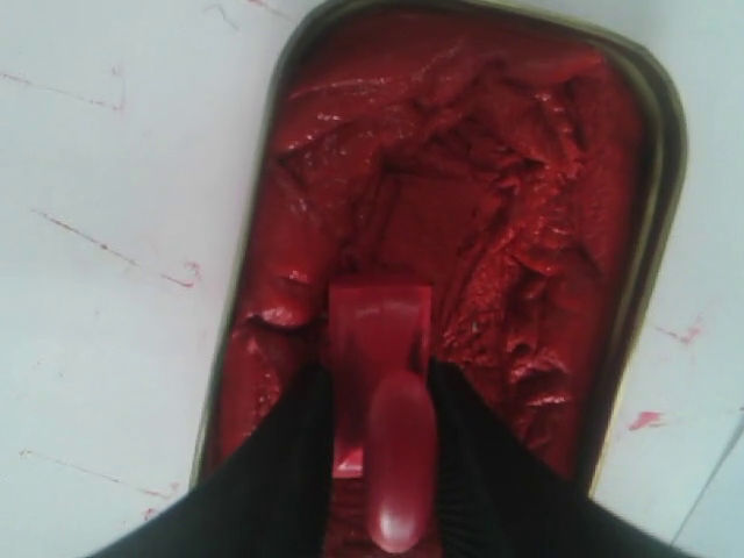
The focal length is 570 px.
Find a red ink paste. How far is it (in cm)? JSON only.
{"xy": [458, 151], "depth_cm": 12.7}
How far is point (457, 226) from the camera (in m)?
0.127
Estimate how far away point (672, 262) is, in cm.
14.3
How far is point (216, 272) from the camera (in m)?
0.140
